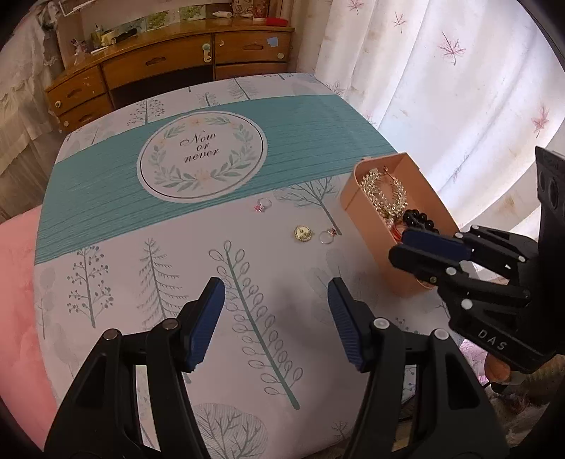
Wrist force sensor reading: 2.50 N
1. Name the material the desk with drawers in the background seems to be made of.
Wood
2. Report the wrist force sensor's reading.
The wrist force sensor reads 2.50 N.
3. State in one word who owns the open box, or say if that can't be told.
Unknown
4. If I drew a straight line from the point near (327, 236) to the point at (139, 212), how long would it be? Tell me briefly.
roughly 0.239m
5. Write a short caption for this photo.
Robot gripper over small jewelry on a table
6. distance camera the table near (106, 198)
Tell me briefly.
The depth is 0.243m.
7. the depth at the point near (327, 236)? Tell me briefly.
That's 0.251m.
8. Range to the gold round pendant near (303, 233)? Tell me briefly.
Roughly 0.245m.
